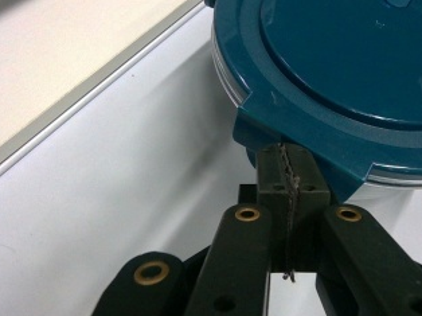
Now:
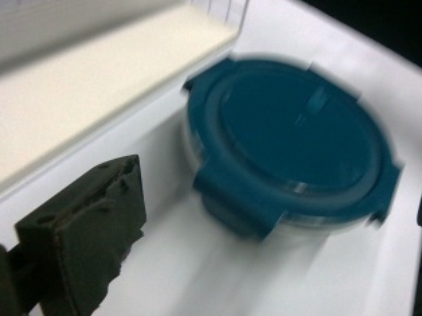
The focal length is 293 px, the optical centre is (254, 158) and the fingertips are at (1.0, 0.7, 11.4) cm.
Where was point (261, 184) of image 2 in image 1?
[332, 125]
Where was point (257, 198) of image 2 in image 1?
[329, 146]
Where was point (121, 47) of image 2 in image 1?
out of view
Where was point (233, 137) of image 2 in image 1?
[283, 60]
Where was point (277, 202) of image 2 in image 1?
[360, 149]
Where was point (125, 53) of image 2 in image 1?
out of view
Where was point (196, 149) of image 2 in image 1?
[234, 83]
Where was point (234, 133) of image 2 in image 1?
[284, 54]
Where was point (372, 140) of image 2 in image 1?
out of view
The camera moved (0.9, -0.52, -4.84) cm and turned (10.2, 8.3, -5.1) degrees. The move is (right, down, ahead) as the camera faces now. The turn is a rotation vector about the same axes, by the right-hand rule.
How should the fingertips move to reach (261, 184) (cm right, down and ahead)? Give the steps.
Same point in image 1: (332, 125)
Lens distortion: small
With the camera's turn undone = (332, 125) rotated by (-10.2, -8.3, 5.1) degrees = (288, 183)
Disparity in x = 288 - 261 = 27 px
Pixels from centre = 288 - 254 = 34 px
Depth = (focal length × move right - pixels from centre × move ahead) / disparity = (293 × 0.9 - 34 × (-4.84)) / 27 = (263.7 - (-164.56)) / 27 = 428.26 / 27 = 15.9 cm
Right of the camera = (x - centre x) × depth / focal length = (261 - 254) × 15.9 / 293 = 0.4 cm
Down from the camera = (y - centre y) × depth / focal length = (184 - 158) × 15.9 / 293 = 1.4 cm
From the fingertips = (right, down, depth) - fingertips = (0.4, 1.4, 15.9) - (1.0, 0.7, 11.4) = (-0.6, 0.7, 4.5) cm
Between the fingers? no
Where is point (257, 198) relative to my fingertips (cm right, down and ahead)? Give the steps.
Same point in image 1: (329, 146)
Lens distortion: small
With the camera's turn undone = (329, 146) rotated by (-10.2, -8.3, 5.1) degrees = (284, 203)
Disparity in x = 284 - 257 = 27 px
Pixels from centre = 284 - 254 = 30 px
Depth = (focal length × move right - pixels from centre × move ahead) / disparity = (293 × 0.9 - 30 × (-4.84)) / 27 = (263.7 - (-145.2)) / 27 = 408.9 / 27 = 15.1 cm
Right of the camera = (x - centre x) × depth / focal length = (257 - 254) × 15.1 / 293 = 0.2 cm
Down from the camera = (y - centre y) × depth / focal length = (198 - 158) × 15.1 / 293 = 2.1 cm
From the fingertips = (right, down, depth) - fingertips = (0.2, 2.1, 15.1) - (1.0, 0.7, 11.4) = (-0.8, 1.4, 3.7) cm
Between the fingers? no
